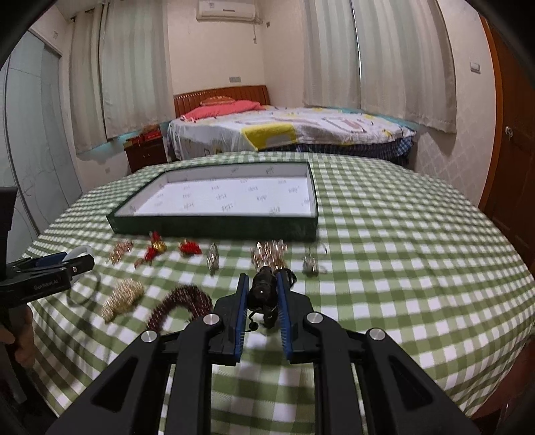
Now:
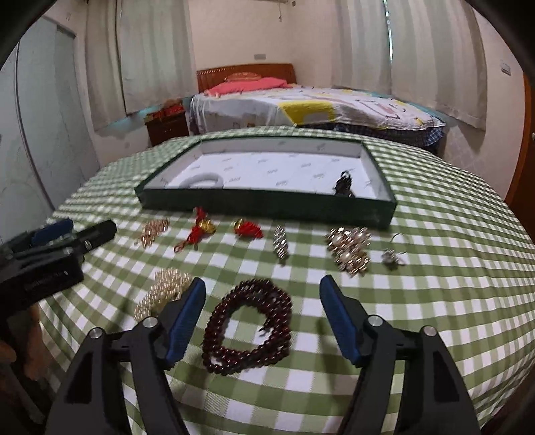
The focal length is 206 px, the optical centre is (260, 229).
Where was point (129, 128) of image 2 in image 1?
[110, 153]
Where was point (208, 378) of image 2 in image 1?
hidden
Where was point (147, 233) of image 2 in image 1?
[116, 253]
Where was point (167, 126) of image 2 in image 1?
[145, 151]
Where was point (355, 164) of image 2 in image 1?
[299, 183]
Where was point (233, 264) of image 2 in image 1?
[175, 276]
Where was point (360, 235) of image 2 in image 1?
[276, 247]
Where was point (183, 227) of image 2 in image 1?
[143, 247]
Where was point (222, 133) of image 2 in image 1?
[187, 162]
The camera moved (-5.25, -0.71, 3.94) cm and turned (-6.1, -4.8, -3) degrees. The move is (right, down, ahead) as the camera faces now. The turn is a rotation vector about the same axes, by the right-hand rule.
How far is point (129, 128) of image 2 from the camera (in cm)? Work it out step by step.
Match in image 1: (110, 153)
Lens distortion: too large to triangulate
Depth by eye ~ 188.1 cm
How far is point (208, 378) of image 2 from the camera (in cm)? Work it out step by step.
Match in image 1: hidden, so can't triangulate
Depth by eye ~ 10.1 cm
